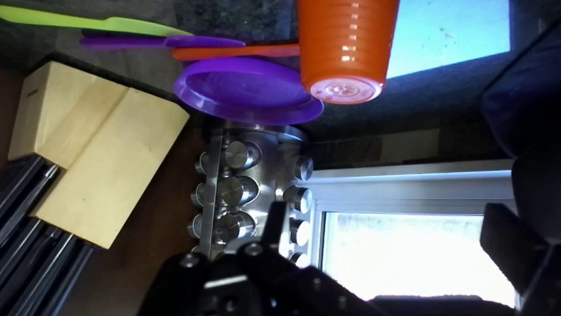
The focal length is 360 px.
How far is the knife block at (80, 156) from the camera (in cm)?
44.6
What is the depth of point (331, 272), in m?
0.79
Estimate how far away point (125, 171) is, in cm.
48.2
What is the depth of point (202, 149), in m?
0.70
